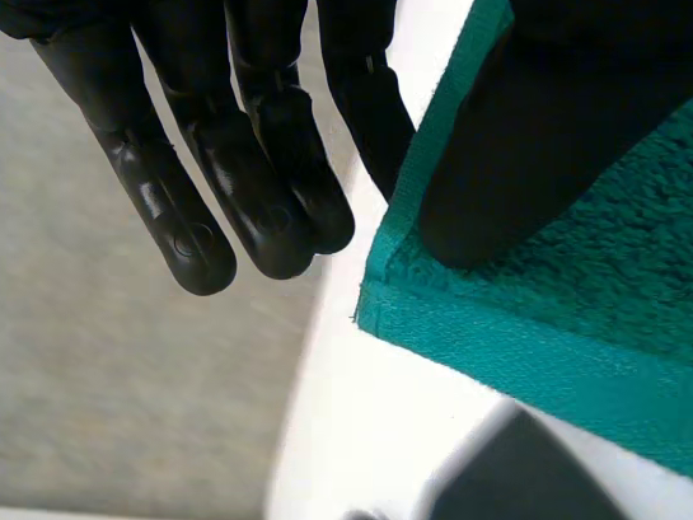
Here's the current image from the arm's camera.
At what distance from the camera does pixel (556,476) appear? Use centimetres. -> 18.9
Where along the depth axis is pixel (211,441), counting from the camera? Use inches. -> 23.2
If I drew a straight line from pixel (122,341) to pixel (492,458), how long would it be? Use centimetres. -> 45.6
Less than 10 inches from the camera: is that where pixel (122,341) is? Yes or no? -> no
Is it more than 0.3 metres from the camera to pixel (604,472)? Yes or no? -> no
